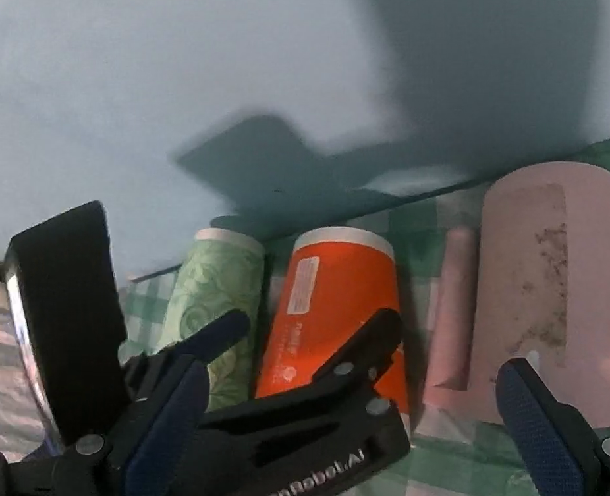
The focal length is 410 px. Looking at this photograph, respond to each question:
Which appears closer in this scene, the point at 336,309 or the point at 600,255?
the point at 600,255

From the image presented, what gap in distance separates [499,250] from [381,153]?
0.101 m

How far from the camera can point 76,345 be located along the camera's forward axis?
0.313ft

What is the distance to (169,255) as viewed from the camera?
433mm

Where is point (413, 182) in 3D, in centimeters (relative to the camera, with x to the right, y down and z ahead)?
(6.5, -4.0, 23.9)

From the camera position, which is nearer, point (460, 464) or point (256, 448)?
point (256, 448)

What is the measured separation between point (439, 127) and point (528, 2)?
85 millimetres

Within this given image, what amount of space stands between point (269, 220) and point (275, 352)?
0.147 m

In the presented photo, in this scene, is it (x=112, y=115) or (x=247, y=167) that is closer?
(x=112, y=115)

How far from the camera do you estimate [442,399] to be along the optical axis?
0.572ft

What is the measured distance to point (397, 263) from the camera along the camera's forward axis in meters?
0.242

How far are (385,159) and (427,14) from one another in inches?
4.07

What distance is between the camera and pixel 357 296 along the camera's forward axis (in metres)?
0.192

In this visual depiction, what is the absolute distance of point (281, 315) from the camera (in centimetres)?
20.1

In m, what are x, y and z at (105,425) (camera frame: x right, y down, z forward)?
(-0.056, 0.048, 0.095)

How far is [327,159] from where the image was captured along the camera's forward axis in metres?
0.227

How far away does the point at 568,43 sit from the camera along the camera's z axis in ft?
0.387
